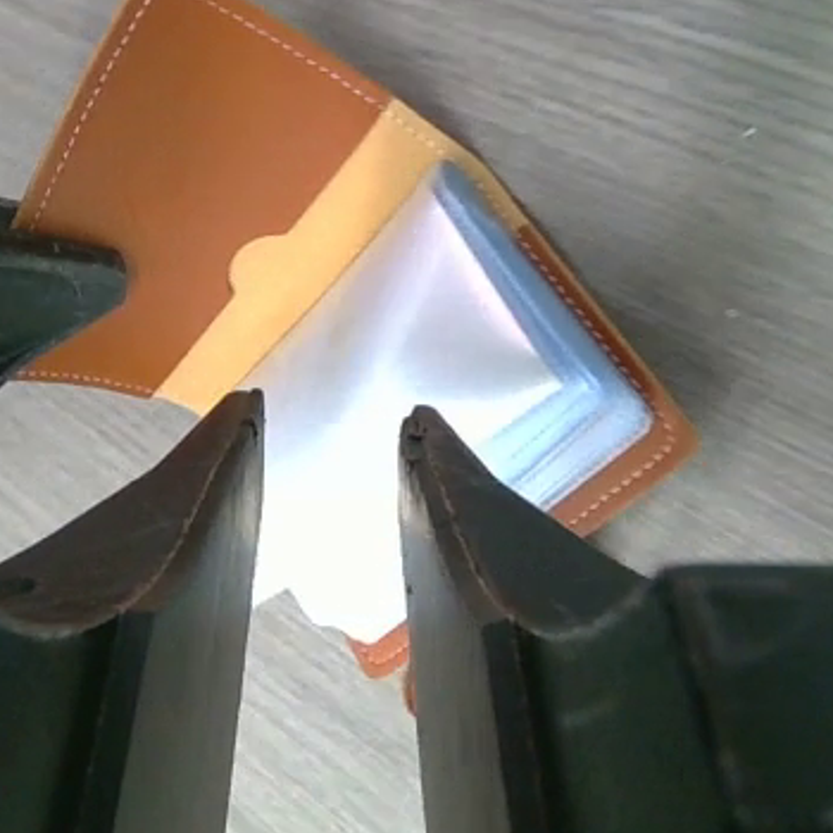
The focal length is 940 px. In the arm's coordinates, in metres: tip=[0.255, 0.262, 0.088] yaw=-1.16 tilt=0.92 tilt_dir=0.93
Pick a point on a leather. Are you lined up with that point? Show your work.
Leather: at (222, 148)
Going straight down, the gripper lands at: (454, 378)
Offset right in the image ~ -0.049 m
Offset up in the image ~ 0.045 m
Image right, in the arm's axes = (cos(yaw), sin(yaw)) = (cos(-1.16), sin(-1.16)) = (0.399, -0.917)
Image up, in the arm's axes = (-sin(yaw), cos(yaw)) = (0.917, 0.399)
Move = offset right * image right + offset up * image up = -0.049 * (0.399, -0.917) + 0.045 * (0.917, 0.399) = (0.022, 0.063) m
Goal = tip + move = (0.255, 0.262) + (0.022, 0.063) = (0.277, 0.325) m
Length of the move = sqrt(0.022**2 + 0.063**2) = 0.067 m
Lined up (within 0.02 m)? 0.067 >= 0.02, so no
